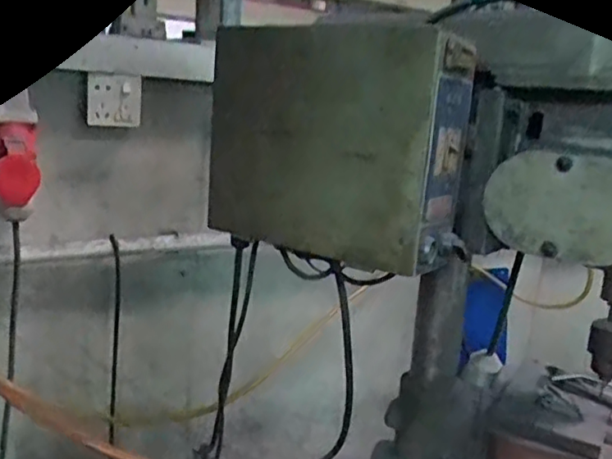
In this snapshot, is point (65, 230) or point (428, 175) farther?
point (65, 230)

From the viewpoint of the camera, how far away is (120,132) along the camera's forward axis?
104.2 centimetres

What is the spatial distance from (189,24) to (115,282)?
725mm

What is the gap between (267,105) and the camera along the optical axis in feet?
2.35

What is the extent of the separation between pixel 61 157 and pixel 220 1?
1.702ft

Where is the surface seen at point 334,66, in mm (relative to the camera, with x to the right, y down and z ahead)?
(31, -177, 667)

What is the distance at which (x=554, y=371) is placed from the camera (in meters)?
0.87

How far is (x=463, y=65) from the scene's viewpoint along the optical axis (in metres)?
0.65

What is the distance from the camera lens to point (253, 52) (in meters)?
0.71

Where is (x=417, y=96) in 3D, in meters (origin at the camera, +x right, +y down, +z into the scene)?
(0.115, -0.137, 0.633)

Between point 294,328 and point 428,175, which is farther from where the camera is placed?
point 294,328

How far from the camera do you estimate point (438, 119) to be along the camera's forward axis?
642 millimetres

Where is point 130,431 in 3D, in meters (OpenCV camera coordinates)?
(-0.335, 0.385, 1.169)

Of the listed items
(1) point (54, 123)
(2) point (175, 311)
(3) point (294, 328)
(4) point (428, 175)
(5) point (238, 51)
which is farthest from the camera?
(3) point (294, 328)

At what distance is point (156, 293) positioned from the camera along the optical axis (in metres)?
1.13

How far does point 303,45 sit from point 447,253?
0.29 m

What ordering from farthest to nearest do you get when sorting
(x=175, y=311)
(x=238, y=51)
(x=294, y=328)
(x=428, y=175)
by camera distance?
(x=294, y=328) → (x=175, y=311) → (x=238, y=51) → (x=428, y=175)

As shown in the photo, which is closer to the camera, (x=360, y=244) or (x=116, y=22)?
(x=360, y=244)

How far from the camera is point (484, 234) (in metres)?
0.77

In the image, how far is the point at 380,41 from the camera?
0.63m

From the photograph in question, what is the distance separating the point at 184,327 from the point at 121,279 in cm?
16.3

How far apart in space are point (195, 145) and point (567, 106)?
0.64 metres
